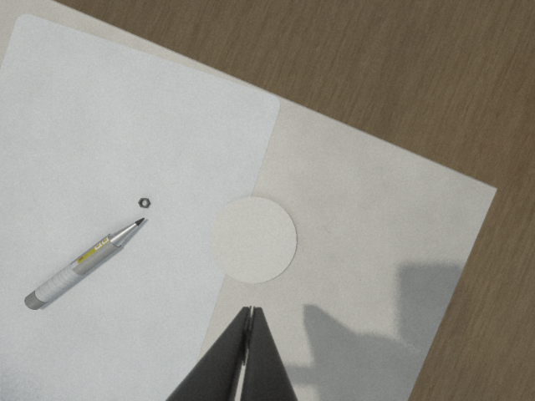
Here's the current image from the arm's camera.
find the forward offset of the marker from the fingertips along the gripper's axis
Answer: Approximately 128 millimetres
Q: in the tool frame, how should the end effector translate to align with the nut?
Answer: 116 millimetres left and 58 millimetres up
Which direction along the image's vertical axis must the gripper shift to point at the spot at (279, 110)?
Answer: Up
